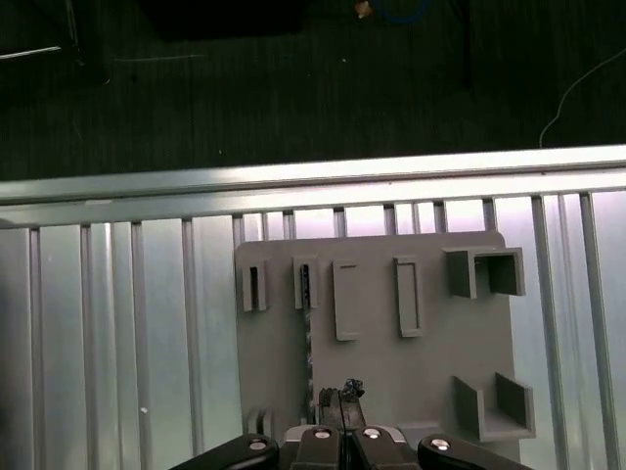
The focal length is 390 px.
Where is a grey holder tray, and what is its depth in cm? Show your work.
Position in the image: (409, 308)
Endpoints: (239, 356), (511, 344)
Span in pixels = √((511 − 239)² + (356 − 344)²) = 272 px
True span ≈ 20.7 cm
Distance from the camera = focal length × true span / span in pixels = 390 × 20.7 / 272 = 29.7 cm
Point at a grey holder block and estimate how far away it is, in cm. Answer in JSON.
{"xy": [496, 268], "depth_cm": 28.5}
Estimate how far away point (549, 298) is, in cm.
30.4
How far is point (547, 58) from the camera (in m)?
1.176
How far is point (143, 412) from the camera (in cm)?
29.3
